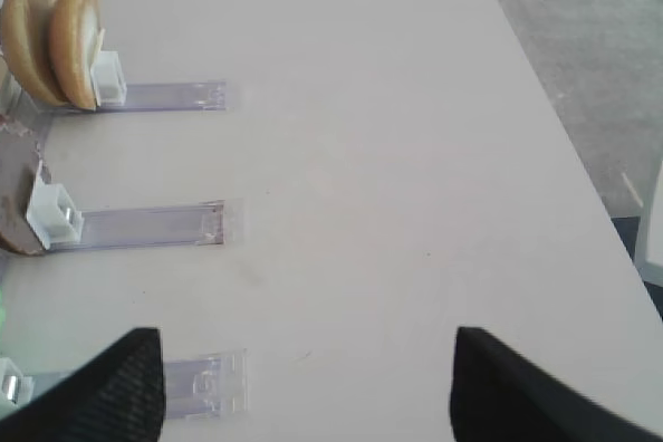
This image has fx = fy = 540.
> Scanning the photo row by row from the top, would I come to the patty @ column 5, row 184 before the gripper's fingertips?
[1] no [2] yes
[2]
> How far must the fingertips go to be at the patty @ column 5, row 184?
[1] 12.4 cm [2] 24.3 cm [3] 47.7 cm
[2]
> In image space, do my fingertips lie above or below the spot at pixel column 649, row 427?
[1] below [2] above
[2]
